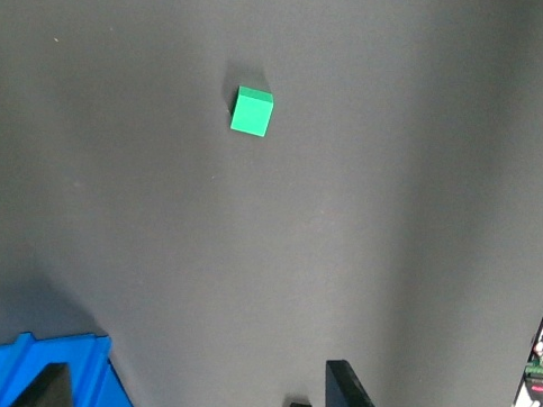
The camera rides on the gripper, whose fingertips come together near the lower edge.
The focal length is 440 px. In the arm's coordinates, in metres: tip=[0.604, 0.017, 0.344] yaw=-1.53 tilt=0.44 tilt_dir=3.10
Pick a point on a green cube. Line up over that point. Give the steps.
Green cube: at (251, 111)
Going straight down, the gripper lands at: (228, 118)
Offset right in the picture ≈ 0.024 m
Offset up in the picture ≈ 0.016 m
Picture right, in the arm's axes = (cos(yaw), sin(yaw)) = (cos(-1.53), sin(-1.53)) = (0.041, -0.999)
Picture up, in the arm's axes = (-sin(yaw), cos(yaw)) = (0.999, 0.041)
Move = offset right * picture right + offset up * picture up = 0.024 * (0.041, -0.999) + 0.016 * (0.999, 0.041) = (0.017, -0.023) m
New position = tip + move = (0.604, 0.017) + (0.017, -0.023) = (0.621, -0.006) m
Length of the move = sqrt(0.017^2 + (-0.023)^2) = 0.029 m
Lined up before moving (within 0.02 m)? 0.029 >= 0.02, so no
